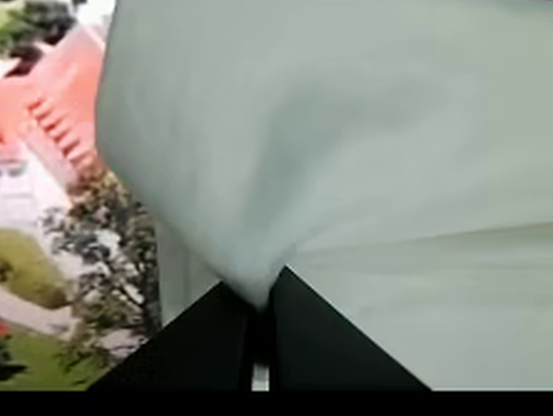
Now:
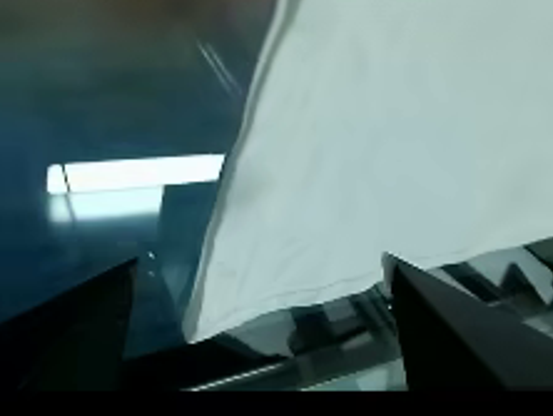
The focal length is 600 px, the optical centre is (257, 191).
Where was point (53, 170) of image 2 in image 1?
out of view
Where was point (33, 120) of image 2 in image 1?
out of view
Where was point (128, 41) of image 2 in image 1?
out of view
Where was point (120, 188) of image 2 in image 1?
out of view
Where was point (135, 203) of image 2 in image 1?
out of view
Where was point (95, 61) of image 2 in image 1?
out of view
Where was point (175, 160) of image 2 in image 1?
out of view
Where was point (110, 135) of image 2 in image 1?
out of view
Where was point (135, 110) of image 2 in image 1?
out of view
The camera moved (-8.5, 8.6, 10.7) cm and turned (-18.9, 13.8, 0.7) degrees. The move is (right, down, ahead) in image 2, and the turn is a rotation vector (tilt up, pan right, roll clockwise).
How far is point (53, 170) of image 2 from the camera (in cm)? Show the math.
Same point in image 1: out of view, so can't triangulate
Depth: about 17.8 cm
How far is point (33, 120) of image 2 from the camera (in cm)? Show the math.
Same point in image 1: out of view, so can't triangulate
Depth: about 16.4 cm
